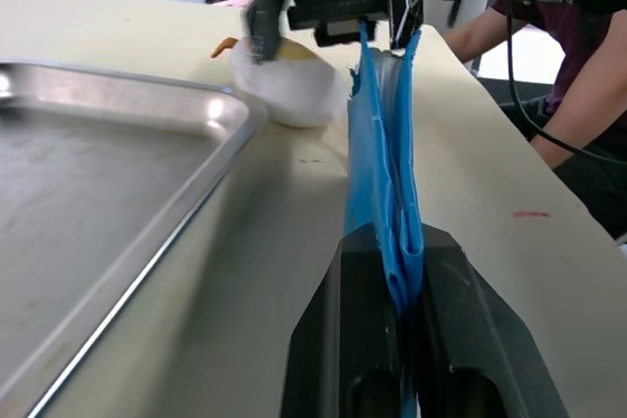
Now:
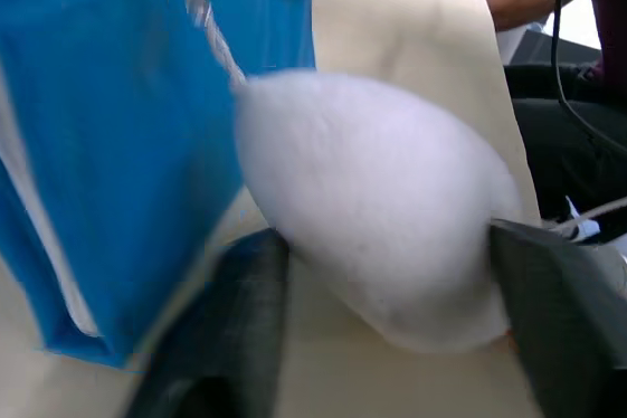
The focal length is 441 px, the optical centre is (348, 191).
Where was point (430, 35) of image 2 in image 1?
[444, 112]
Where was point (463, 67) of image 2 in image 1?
[488, 137]
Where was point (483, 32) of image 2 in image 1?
[484, 100]
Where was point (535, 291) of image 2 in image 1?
on the gripper
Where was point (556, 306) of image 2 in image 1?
on the gripper
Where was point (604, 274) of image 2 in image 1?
on the gripper
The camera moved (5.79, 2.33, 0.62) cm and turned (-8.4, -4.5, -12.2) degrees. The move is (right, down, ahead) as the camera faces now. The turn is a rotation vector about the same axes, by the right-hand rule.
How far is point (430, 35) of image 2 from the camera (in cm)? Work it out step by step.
Same point in image 1: (444, 112)
Lens distortion: small
Without the rotation = (444, 112) rotated by (8.4, 4.5, 12.2) degrees = (507, 68)
Disparity in x = 507 − 430 = 77 px
Pixels from centre = 507 − 348 = 159 px
Depth = (focal length × move right − pixels from centre × move ahead) / disparity = (441 × 5.79 − 159 × 0.62) / 77 = (2553.39 − 98.58) / 77 = 2454.81 / 77 = 31.9 cm
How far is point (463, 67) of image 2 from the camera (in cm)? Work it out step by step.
Same point in image 1: (488, 137)
Lens distortion: small
Without the rotation = (488, 137) rotated by (8.4, 4.5, 12.2) degrees = (547, 104)
Disparity in x = 547 − 463 = 84 px
Pixels from centre = 547 − 348 = 199 px
Depth = (focal length × move right − pixels from centre × move ahead) / disparity = (441 × 5.79 − 199 × 0.62) / 84 = (2553.39 − 123.38) / 84 = 2430.01 / 84 = 28.9 cm
